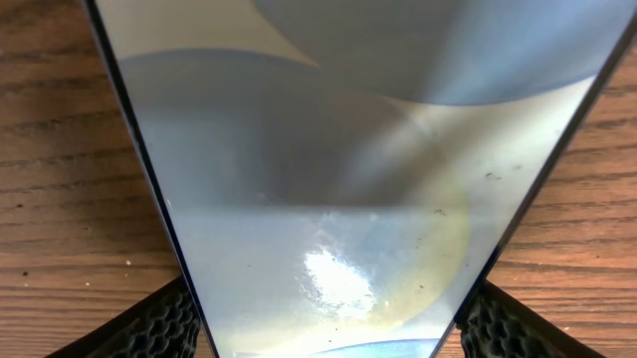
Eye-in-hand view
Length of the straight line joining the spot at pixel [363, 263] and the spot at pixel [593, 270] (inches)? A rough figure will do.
3 inches.
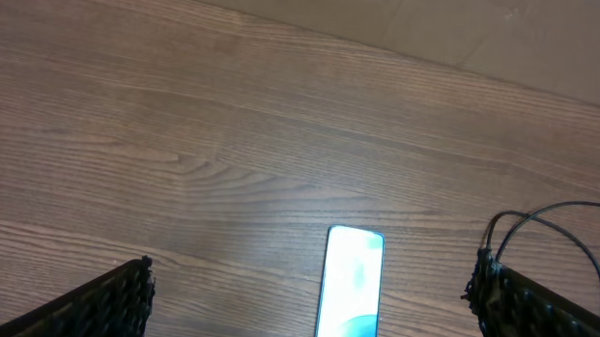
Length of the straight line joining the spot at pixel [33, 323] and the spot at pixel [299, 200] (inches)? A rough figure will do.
15 inches.
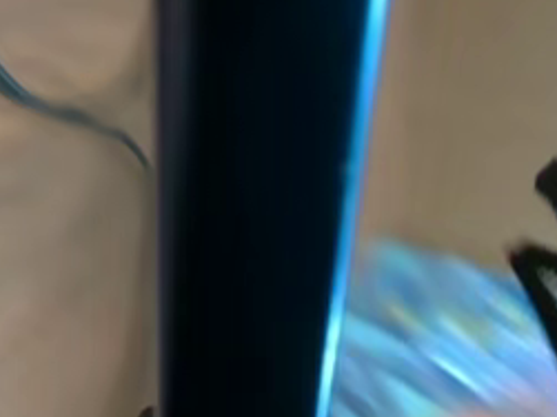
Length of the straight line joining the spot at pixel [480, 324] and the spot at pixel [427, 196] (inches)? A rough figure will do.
8 inches.
